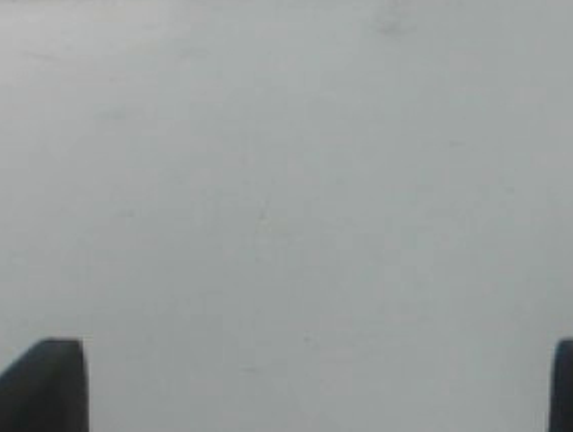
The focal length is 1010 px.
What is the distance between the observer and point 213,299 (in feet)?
1.39

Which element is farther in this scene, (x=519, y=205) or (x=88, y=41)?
(x=88, y=41)

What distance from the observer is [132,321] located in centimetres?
42.2

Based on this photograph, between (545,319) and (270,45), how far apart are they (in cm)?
20.2

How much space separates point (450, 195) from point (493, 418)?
103 mm

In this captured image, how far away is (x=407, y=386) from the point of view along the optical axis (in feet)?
1.26

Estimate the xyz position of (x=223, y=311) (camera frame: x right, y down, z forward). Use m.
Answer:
(-0.026, 0.039, 0.418)

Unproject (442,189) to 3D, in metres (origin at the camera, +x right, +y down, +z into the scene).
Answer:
(0.068, -0.011, 0.437)

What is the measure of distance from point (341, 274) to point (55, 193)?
143 mm

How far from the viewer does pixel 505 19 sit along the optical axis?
19.45 inches

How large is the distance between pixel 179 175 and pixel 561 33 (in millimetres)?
196

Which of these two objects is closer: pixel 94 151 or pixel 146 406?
pixel 146 406

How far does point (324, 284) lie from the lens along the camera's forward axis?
0.42 m

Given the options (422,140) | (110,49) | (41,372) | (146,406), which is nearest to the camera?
(41,372)

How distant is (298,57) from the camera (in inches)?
19.66

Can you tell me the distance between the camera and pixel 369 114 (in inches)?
18.49

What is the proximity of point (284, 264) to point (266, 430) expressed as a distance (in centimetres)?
7.3

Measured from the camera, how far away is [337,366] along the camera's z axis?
39.5 cm

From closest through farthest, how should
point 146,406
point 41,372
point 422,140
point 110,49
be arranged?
point 41,372, point 146,406, point 422,140, point 110,49

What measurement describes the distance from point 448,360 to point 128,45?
24.4 centimetres

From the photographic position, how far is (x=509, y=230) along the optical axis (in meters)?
0.42

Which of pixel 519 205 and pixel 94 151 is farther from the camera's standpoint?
pixel 94 151

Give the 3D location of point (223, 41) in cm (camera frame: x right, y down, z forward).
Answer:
(-3.2, -9.0, 51.4)
